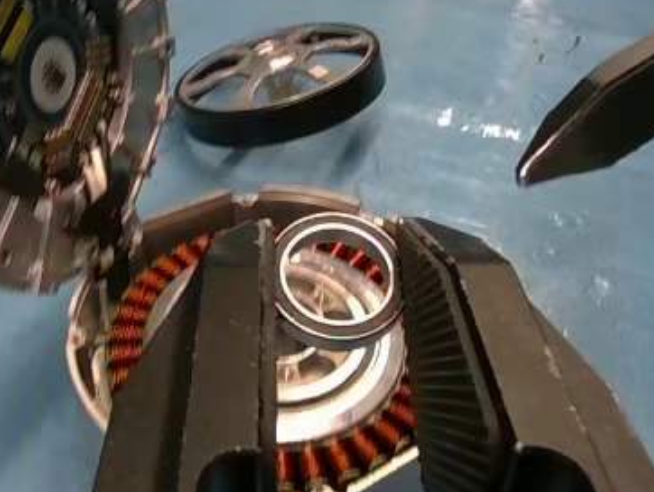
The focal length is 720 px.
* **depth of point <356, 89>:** 25.3 centimetres
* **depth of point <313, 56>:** 27.3 centimetres
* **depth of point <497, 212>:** 25.4 centimetres
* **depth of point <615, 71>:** 18.9 centimetres
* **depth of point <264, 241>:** 9.2 centimetres
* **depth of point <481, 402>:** 6.9 centimetres
